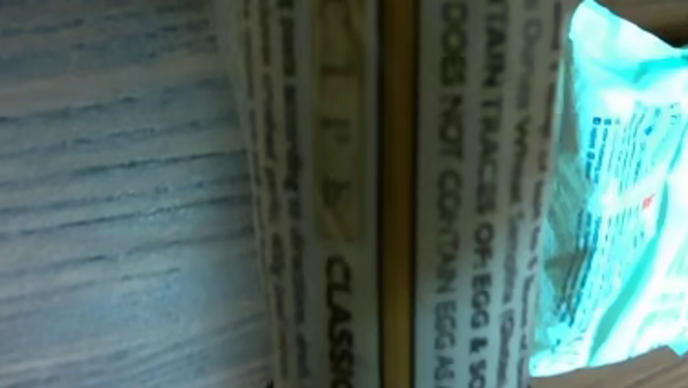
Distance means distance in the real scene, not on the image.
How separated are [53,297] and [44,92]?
49 mm

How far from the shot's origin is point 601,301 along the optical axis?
159 mm

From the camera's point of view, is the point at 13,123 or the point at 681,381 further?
the point at 681,381

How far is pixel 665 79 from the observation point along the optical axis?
0.117m

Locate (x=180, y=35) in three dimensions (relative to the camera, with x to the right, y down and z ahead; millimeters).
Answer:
(-31, -30, 115)

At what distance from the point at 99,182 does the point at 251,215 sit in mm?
33

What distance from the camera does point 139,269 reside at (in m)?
0.143

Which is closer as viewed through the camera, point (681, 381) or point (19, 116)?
point (19, 116)

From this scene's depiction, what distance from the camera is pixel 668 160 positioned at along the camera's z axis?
0.428 ft

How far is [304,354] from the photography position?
0.060 metres

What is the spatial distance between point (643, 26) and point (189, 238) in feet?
0.402

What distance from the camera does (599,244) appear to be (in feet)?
0.468

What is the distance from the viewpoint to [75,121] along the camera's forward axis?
0.393 ft

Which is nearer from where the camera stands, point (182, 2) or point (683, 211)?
point (182, 2)

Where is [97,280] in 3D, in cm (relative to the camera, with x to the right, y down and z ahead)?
(-5.4, 1.9, 14.1)

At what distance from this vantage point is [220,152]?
13.1cm

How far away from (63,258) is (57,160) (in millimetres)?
25

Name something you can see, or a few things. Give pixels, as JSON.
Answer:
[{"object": "printed packet", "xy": [399, 134]}]
